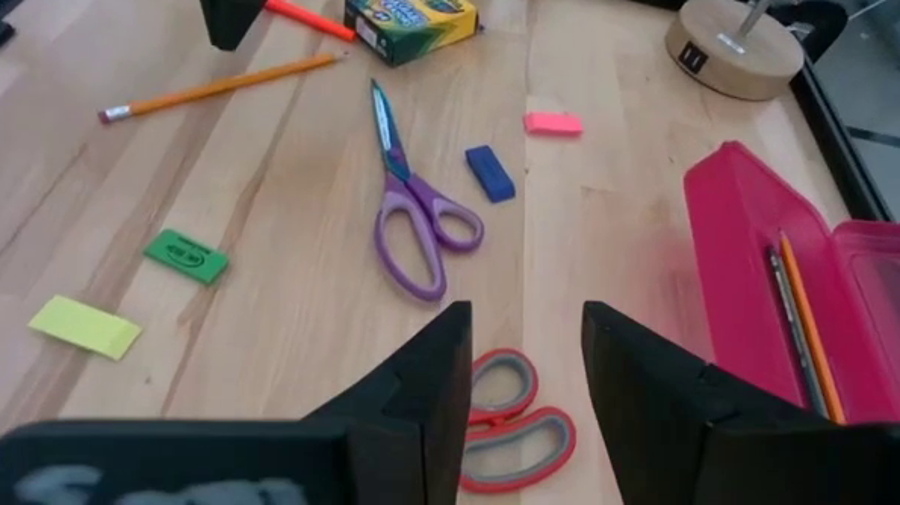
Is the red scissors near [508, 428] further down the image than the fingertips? Yes.
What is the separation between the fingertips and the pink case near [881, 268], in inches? 16.2
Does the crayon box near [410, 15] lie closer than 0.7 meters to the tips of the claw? Yes.
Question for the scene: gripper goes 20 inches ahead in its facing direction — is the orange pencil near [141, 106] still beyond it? No.
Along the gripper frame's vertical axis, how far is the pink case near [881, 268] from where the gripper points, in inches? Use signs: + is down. 4.0
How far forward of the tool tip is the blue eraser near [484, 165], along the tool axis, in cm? 27.5
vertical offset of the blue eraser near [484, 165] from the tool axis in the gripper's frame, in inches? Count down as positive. 1.0
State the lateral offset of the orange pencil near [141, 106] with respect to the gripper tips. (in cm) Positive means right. -25.3
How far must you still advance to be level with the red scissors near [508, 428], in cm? 11.6
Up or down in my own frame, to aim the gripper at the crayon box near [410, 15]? up
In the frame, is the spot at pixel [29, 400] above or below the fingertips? Below.
